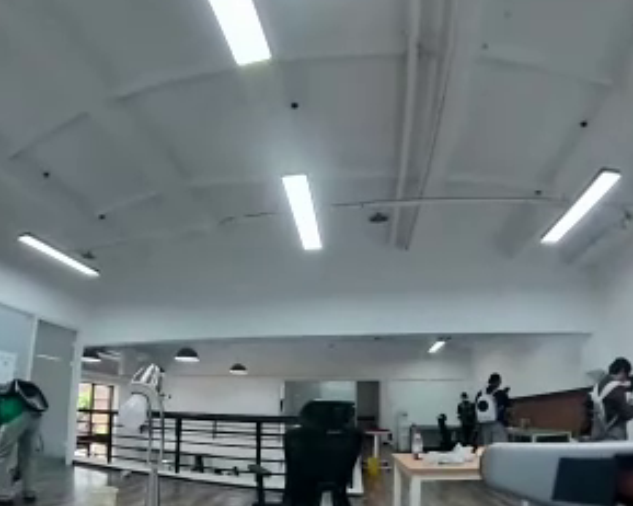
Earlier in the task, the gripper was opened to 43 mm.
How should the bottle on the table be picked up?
Grip it gently and keep it upright.
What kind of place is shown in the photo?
It is a large indoor workspace with white walls and a white ceiling.
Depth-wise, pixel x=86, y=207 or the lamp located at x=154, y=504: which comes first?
It looks like the lamp located at x=154, y=504 is nearer.
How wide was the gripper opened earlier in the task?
It was opened to 43 mm.
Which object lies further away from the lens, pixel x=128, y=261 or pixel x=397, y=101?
Farther: pixel x=128, y=261
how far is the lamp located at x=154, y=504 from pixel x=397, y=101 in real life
Estimated: 11.1 ft.
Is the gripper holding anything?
No gripper can be seen in the photo, and nothing is visibly being held.
